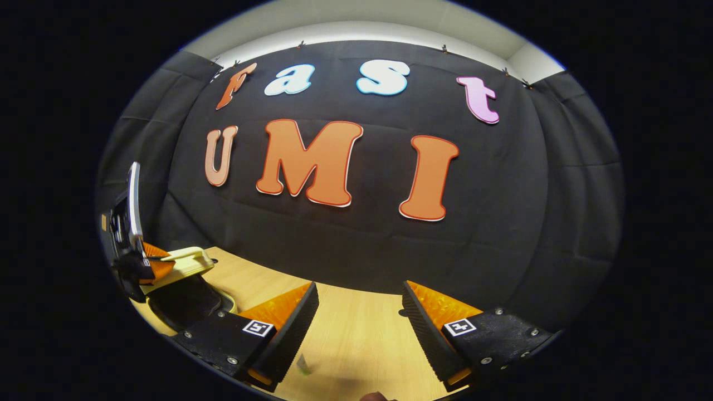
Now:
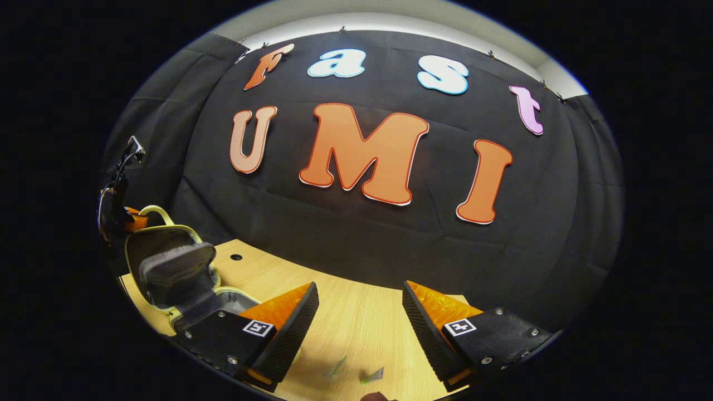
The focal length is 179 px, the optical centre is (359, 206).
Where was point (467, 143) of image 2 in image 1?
[406, 141]
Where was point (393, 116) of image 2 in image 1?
[330, 124]
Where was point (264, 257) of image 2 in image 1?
[237, 261]
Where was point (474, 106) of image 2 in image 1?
[414, 104]
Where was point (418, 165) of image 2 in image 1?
[355, 168]
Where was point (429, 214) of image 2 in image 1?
[372, 213]
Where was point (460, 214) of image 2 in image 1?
[404, 212]
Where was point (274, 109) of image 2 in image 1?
[235, 128]
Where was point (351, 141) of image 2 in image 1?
[295, 152]
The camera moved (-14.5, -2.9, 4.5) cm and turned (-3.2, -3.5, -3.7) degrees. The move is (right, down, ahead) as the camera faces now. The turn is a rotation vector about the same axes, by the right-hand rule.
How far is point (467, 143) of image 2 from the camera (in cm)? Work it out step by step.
Match in image 1: (406, 141)
Lens distortion: too large to triangulate
Estimated depth ≈ 45.7 cm
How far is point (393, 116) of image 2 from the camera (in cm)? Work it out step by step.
Match in image 1: (330, 124)
Lens distortion: too large to triangulate
Estimated depth ≈ 48.4 cm
